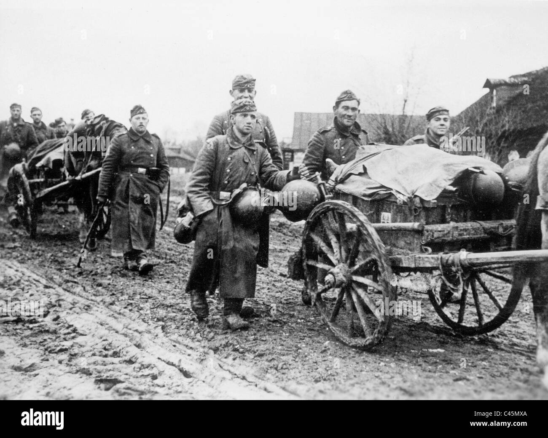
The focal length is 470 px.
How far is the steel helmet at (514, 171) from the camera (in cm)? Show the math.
Endpoints: (520, 158), (520, 186)
Real size ≈ 22.2 cm
Size in the image = 186 − 158 = 28 px
Depth = focal length × real size ÷ size in the image = 470 × 22.2 ÷ 28 = 372.6 cm
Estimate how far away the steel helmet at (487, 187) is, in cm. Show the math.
Endpoints: (487, 169), (487, 205)
Real size ≈ 26.1 cm
Size in the image = 205 − 169 = 36 px
Depth = focal length × real size ÷ size in the image = 470 × 26.1 ÷ 36 = 340.8 cm
